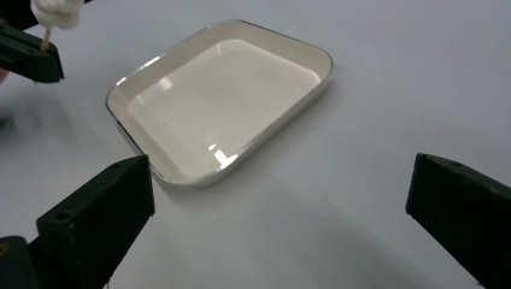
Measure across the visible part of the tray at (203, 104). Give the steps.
Real span ≈ 15.1 cm
Opposite edges: (141, 151), (290, 38)
Span in the image = √((290 - 141)² + (151 - 38)²) = 187 px
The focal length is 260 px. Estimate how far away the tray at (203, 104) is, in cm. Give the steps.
Depth = focal length × real span / span in the image = 260 × 15.1 / 187 = 21.0 cm
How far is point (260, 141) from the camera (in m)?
0.167
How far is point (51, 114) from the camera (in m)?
0.258
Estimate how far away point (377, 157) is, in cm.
15.5
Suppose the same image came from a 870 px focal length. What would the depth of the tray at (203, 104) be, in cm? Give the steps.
Depth = focal length × real span / span in the image = 870 × 15.1 / 187 = 70.3 cm
